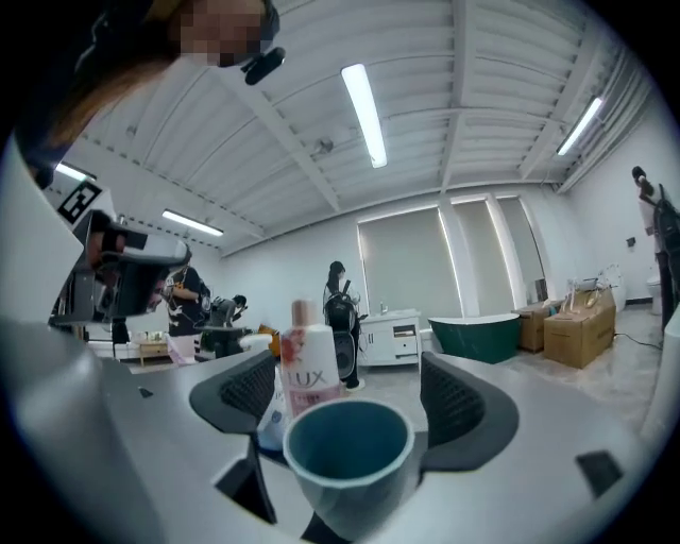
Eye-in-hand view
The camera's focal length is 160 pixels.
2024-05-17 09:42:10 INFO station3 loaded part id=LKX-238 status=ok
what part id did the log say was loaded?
the log says the part id is LKX-238.

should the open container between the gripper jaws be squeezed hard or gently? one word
gently

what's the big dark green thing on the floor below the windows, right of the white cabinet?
a bathtub

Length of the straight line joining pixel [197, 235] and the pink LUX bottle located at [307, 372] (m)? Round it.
5.7 m.

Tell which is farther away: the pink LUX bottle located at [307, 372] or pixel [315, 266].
Pixel [315, 266].

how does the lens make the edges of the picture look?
curved, with dark corners

